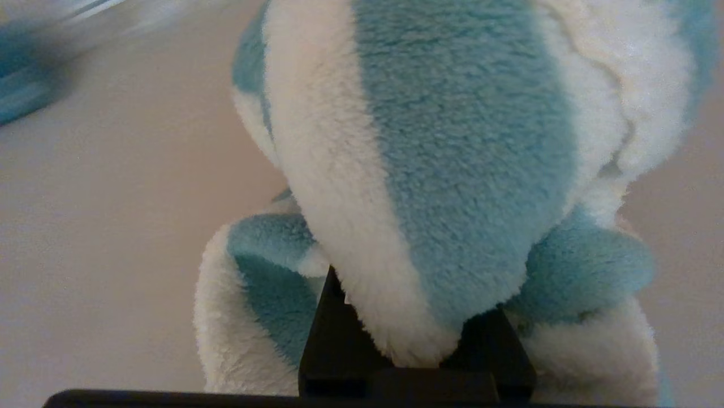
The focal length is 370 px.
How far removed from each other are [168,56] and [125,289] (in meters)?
0.221

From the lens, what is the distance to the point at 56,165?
283mm

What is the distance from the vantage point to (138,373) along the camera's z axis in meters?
0.165

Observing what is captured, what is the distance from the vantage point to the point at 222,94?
0.266 meters

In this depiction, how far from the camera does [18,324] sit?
0.204 meters

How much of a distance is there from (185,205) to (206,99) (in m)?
0.095

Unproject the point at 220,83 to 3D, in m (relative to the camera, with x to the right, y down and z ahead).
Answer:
(-0.107, -0.094, 0.276)

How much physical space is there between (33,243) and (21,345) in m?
0.075

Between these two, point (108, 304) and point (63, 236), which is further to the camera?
point (63, 236)

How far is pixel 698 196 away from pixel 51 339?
0.999ft

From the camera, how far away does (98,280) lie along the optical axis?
0.203 m

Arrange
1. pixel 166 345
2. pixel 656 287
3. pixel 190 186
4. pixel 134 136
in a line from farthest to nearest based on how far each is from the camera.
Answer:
pixel 134 136 > pixel 190 186 > pixel 166 345 > pixel 656 287

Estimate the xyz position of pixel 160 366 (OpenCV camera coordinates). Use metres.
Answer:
(-0.090, 0.071, 0.164)

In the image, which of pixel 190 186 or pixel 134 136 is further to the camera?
pixel 134 136

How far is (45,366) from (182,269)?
0.265ft

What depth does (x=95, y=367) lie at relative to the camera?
174 mm

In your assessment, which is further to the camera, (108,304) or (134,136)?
(134,136)

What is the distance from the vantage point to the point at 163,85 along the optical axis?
0.980 feet

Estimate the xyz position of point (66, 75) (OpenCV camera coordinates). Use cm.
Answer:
(-29.3, -13.0, 36.1)

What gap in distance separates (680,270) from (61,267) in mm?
306

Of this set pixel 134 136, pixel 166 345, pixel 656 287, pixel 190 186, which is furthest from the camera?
pixel 134 136

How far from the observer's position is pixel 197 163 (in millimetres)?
233

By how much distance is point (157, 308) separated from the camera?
0.181 meters
